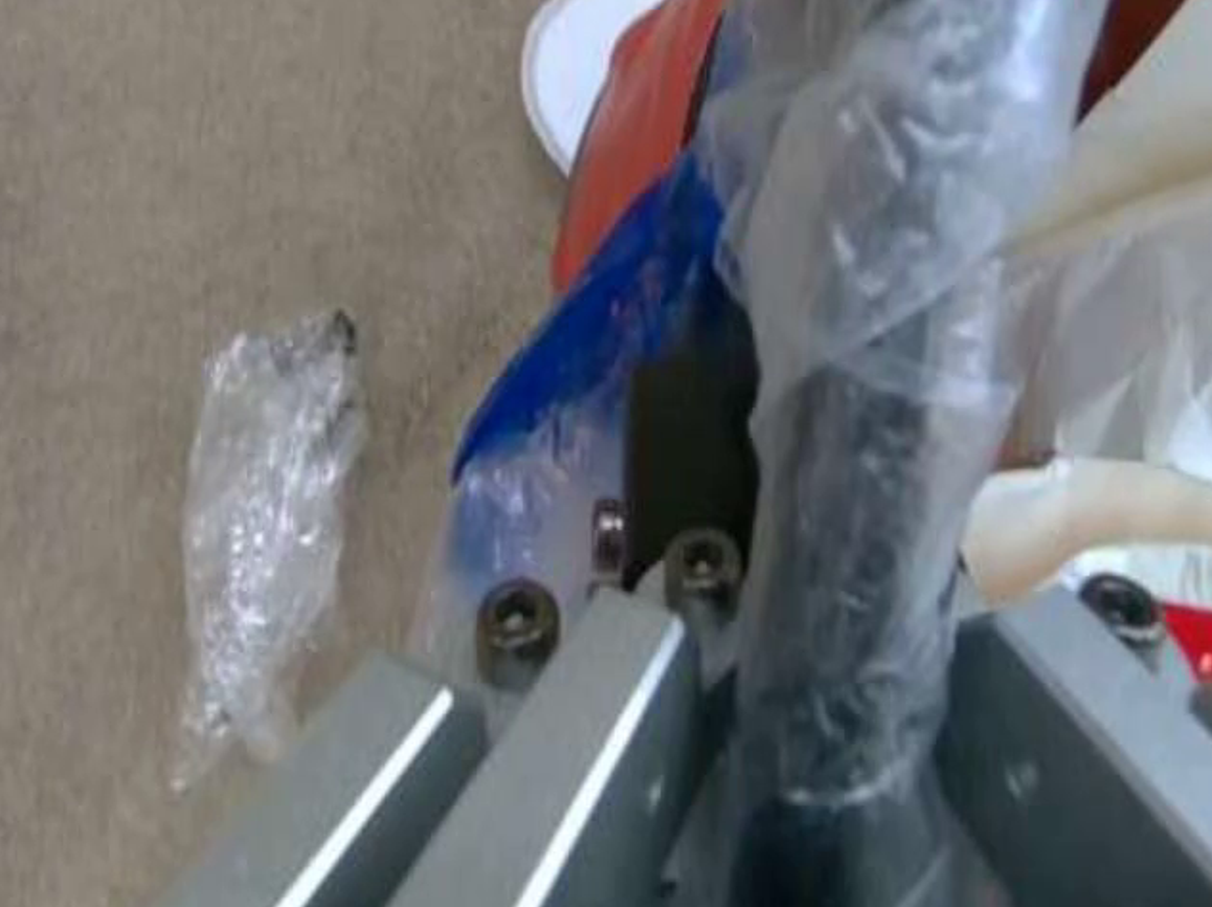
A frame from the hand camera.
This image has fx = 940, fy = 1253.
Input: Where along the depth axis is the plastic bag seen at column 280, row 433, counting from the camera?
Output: The plastic bag seen at column 280, row 433 sits about 38.3 centimeters away.
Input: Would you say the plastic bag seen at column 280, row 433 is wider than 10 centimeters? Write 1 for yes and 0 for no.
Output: 0
